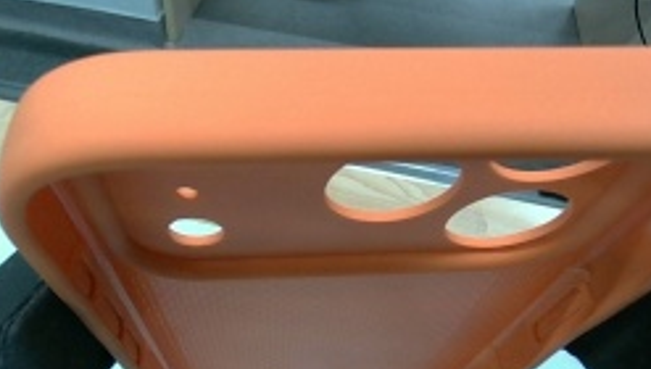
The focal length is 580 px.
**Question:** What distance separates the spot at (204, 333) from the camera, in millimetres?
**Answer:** 91 millimetres.

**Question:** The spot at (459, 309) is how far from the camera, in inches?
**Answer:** 3.5 inches.

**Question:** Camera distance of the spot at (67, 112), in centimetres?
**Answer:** 4.6 centimetres.

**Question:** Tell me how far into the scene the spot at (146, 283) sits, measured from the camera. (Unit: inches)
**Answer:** 2.9 inches.

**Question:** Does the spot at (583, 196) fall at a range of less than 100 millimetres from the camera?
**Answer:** Yes.

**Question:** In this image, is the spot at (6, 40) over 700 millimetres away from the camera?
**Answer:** Yes.

